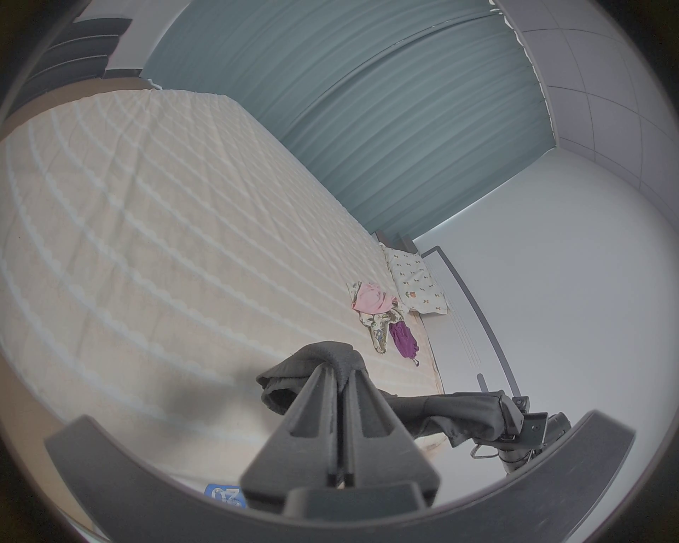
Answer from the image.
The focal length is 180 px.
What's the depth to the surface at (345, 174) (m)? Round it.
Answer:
1.50
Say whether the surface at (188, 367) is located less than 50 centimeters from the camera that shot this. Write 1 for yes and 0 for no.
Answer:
1
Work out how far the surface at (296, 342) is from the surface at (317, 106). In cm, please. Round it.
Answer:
160
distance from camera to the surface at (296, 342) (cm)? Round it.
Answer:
38
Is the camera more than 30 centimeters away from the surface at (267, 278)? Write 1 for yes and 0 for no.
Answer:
1
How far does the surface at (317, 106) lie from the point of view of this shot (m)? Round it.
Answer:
1.11
